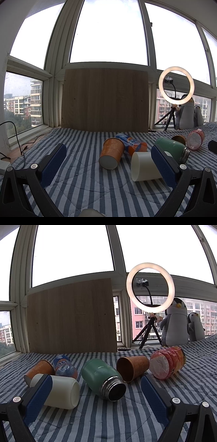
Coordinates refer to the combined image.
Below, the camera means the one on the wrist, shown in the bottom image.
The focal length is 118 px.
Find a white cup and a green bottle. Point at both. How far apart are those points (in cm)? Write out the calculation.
White cup: pixel (59, 391), depth ~ 21.0 cm
Green bottle: pixel (102, 378), depth ~ 23.9 cm
Difference across the image ~ 8.8 cm
Depth difference = 23.9 - 21.0 = 2.9 cm
Straight-line distance = sqrt(difference across the image**2 + depth difference**2) = sqrt(8.8**2 + 2.9**2) = 9.3 cm
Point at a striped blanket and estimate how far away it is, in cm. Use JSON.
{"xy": [114, 423], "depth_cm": 17.3}
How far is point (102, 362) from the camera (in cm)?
30.2
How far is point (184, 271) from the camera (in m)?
0.544
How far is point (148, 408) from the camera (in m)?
0.195
